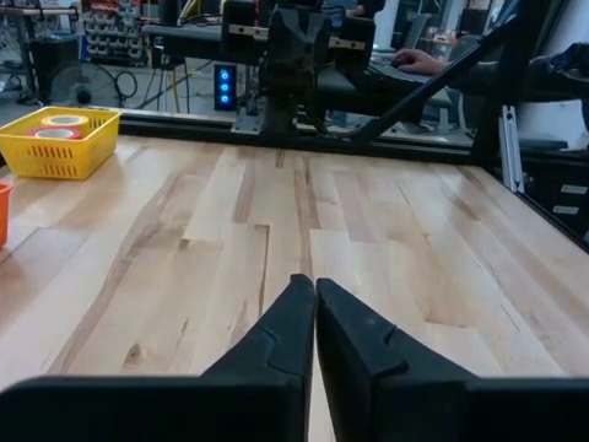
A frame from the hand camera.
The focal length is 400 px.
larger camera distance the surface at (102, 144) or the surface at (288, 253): surface at (102, 144)
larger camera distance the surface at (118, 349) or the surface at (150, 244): surface at (150, 244)
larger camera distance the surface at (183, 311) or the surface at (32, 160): surface at (32, 160)
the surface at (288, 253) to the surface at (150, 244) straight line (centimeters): 13
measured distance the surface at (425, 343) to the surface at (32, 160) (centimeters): 48
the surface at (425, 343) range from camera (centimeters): 30
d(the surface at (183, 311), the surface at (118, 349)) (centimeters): 5
